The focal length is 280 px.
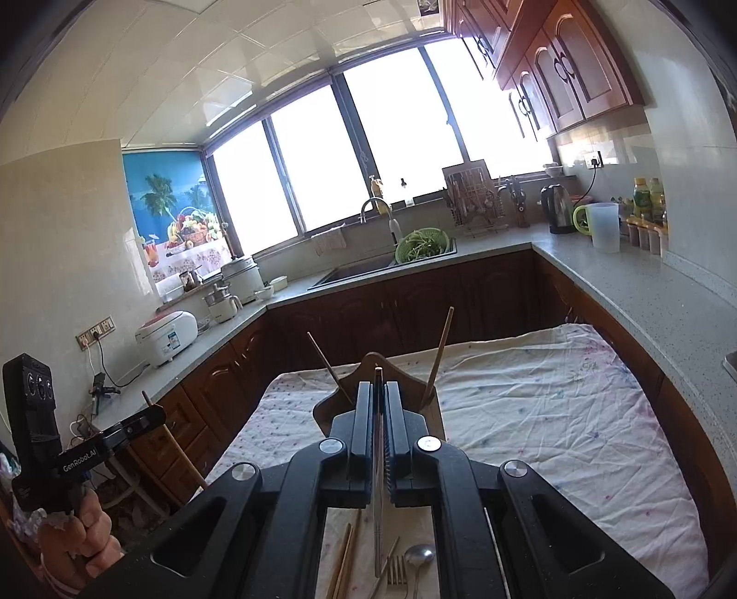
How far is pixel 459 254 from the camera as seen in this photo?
122.6 cm

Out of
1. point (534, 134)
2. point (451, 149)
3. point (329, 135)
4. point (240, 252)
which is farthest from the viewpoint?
point (240, 252)

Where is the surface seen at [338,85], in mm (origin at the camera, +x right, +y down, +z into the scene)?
(-265, -1706, 1566)

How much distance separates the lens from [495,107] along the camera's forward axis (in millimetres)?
1402

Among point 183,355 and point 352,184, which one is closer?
point 183,355

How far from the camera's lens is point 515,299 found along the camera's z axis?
1.20 m

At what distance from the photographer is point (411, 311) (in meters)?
1.37

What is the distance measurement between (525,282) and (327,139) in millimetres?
1680

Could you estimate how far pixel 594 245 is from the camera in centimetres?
74.1

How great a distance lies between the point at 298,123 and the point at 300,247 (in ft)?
3.35

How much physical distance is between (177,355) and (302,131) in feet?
5.88

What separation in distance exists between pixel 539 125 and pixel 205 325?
219.1 centimetres

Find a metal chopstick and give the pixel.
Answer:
(378, 502)

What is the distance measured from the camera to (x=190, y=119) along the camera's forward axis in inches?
54.57

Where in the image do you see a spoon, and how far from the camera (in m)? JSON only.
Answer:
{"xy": [419, 555], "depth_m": 0.236}

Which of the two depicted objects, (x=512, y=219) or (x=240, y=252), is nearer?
(x=512, y=219)

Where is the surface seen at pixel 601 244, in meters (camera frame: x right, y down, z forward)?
(0.772, -0.244, 0.710)

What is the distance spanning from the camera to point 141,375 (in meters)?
1.09

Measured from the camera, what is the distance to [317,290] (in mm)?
1441

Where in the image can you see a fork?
(396,574)
